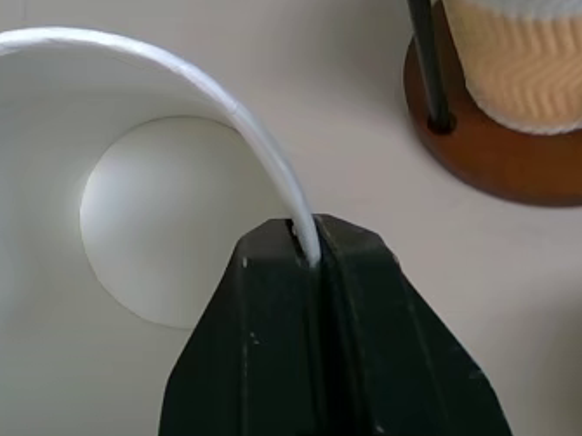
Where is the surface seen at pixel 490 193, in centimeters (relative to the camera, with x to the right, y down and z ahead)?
(6.8, -0.9, 24.3)

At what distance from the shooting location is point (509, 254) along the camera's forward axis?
23.6 centimetres

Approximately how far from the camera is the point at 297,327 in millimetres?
69

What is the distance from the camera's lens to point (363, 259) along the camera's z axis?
77 mm

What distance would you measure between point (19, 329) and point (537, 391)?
0.157m

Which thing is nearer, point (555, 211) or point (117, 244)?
point (117, 244)

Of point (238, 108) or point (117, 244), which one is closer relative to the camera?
point (238, 108)

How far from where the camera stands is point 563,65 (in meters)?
0.195

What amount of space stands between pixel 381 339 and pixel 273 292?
0.040ft

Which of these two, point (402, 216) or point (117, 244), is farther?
point (402, 216)

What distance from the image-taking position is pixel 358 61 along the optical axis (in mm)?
278

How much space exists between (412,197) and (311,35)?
0.282 ft

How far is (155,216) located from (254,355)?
93 mm

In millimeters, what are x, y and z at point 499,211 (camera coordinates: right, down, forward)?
(71, -3, 243)

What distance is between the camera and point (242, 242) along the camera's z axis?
0.275 feet

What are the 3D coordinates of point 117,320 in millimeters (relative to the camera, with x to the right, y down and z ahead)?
(-40, 24, 155)

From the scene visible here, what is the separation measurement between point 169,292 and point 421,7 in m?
0.106

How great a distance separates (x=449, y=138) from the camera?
0.812ft

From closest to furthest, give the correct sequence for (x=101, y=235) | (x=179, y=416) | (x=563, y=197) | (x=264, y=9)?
(x=179, y=416), (x=101, y=235), (x=563, y=197), (x=264, y=9)

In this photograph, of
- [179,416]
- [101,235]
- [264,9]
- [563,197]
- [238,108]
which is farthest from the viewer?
[264,9]

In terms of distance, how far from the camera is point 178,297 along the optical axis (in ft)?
0.515

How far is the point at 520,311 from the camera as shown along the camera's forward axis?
8.98 inches

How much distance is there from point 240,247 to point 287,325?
0.016 metres
